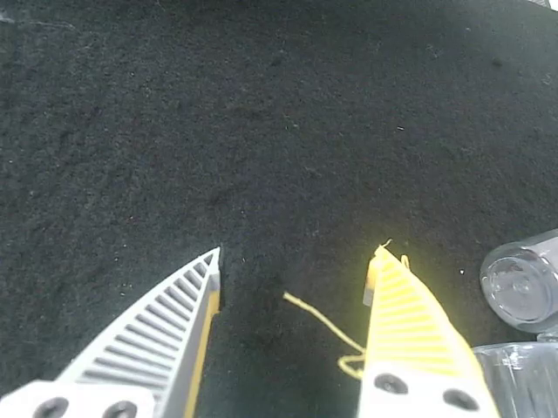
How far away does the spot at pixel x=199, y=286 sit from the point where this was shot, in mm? Roughly 119 mm from the viewpoint.
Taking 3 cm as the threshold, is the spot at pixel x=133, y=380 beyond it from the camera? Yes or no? Yes
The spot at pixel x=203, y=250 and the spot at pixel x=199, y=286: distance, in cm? Roughly 5.9 cm.
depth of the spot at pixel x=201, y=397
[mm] The spot at pixel x=201, y=397 sits about 152 mm away.
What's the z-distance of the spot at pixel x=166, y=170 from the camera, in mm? The camera is 193 mm from the spot at pixel x=166, y=170.
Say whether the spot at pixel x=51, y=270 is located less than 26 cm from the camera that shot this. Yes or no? Yes
